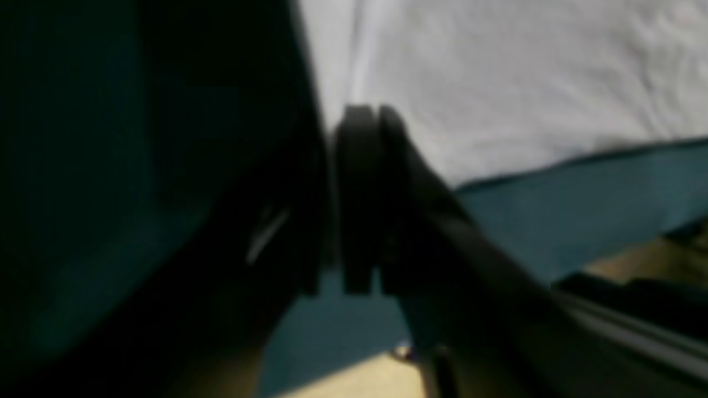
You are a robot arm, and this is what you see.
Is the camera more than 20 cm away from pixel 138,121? no
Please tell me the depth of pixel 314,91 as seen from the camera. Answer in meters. approximately 0.114 m
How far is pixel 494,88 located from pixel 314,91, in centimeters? approximately 7.7 cm
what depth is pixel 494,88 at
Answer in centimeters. approximately 15.9 cm
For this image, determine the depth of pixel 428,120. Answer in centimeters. approximately 14.6 cm
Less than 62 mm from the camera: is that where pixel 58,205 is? no
